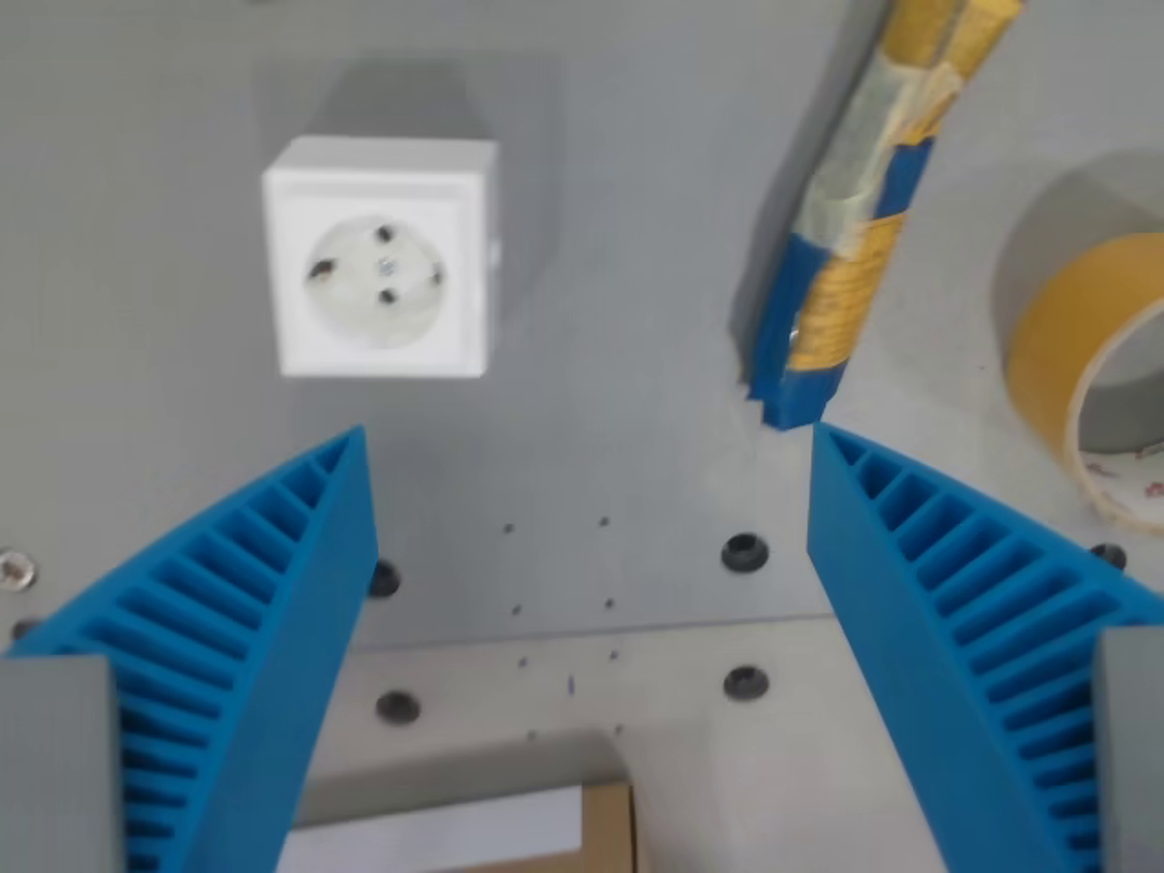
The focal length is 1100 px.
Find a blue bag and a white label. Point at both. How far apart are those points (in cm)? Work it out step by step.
Blue bag: pixel (842, 239), depth ~ 32.8 cm
White label: pixel (473, 828), depth ~ 45.2 cm
Offset across the image ~ 24.8 cm
Depth offset = 45.2 - 32.8 = 12.4 cm
Straight-line distance = sqrt(offset across the image**2 + depth offset**2) = sqrt(24.8**2 + 12.4**2) = 27.7 cm
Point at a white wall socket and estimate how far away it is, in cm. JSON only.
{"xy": [384, 280], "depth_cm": 33.6}
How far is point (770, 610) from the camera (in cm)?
42.8
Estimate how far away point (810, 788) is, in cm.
46.6
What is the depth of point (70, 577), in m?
0.418
